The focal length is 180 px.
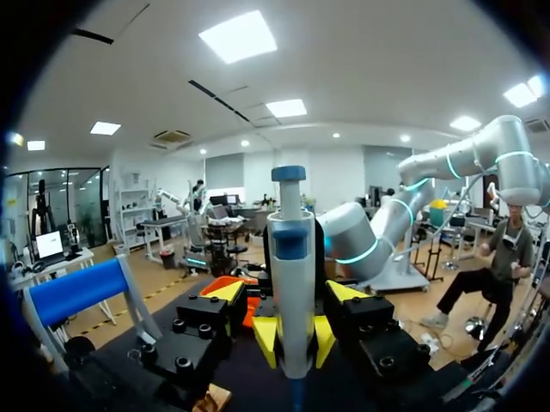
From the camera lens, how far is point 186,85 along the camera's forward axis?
65.26 inches

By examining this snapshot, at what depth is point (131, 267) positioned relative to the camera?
7.643ft

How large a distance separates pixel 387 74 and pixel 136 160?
17.860ft

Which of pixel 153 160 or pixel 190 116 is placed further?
pixel 153 160

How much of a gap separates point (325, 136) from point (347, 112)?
133.1 cm

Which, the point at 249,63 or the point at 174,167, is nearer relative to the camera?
the point at 249,63

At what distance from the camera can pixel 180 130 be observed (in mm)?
3100

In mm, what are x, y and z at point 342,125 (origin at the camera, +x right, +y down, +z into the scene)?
(1214, -1848, 3326)

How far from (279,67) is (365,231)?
2182 millimetres

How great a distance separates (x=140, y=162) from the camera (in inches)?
139.84

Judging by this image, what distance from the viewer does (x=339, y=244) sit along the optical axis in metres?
0.33

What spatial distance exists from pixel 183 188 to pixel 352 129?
5.14 metres

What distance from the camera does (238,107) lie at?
262.1 cm

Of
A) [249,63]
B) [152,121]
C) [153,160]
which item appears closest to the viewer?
[249,63]

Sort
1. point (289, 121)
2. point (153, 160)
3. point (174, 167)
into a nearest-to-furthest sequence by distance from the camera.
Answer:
1. point (289, 121)
2. point (153, 160)
3. point (174, 167)

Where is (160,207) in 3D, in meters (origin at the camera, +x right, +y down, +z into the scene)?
(-2.029, -0.124, 2.507)

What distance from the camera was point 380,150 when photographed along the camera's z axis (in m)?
4.66

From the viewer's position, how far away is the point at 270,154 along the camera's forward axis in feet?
17.69

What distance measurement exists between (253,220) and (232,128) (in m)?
2.68

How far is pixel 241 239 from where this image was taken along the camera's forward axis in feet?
14.65

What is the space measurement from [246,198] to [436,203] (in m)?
5.48

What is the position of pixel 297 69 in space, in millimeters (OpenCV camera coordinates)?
(166, -1728, 1664)

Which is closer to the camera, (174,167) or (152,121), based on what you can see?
(152,121)
